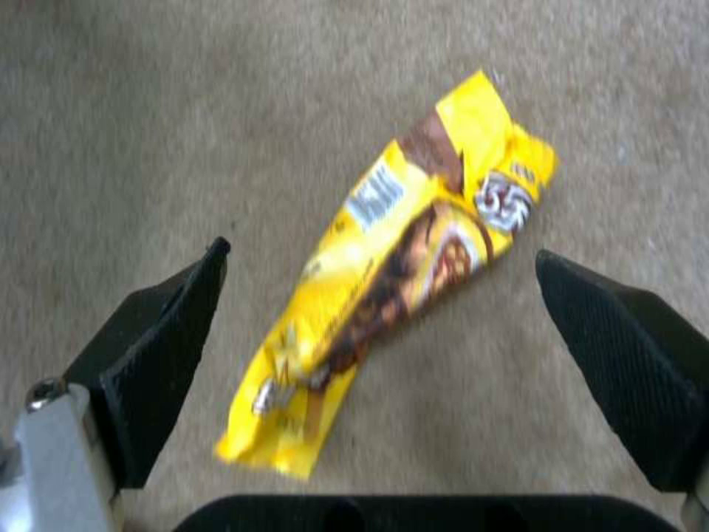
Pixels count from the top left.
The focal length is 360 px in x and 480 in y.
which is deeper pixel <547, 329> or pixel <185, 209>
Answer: Probably pixel <185, 209>.
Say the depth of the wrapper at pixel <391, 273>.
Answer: Somewhere near 189 millimeters.
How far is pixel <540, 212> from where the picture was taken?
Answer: About 206 millimeters.
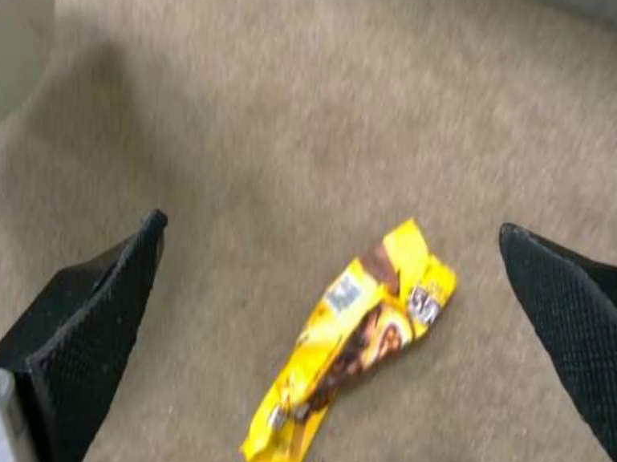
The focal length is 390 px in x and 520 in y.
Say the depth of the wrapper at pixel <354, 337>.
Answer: Somewhere near 312 millimeters.
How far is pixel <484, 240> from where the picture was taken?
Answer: About 343 millimeters.
